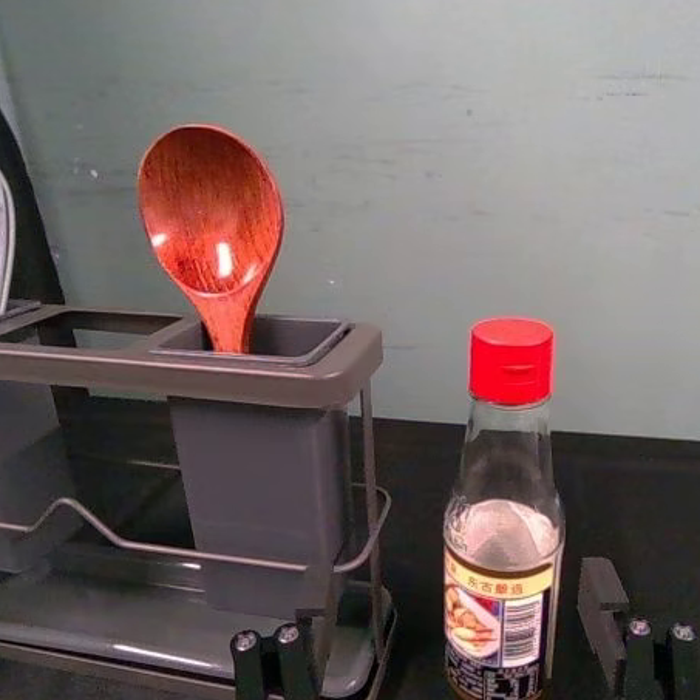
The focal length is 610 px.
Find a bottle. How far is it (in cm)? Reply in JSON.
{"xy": [502, 581], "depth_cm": 22.4}
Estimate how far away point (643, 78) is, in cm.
66.5
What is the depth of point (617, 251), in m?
0.736
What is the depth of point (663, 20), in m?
0.642
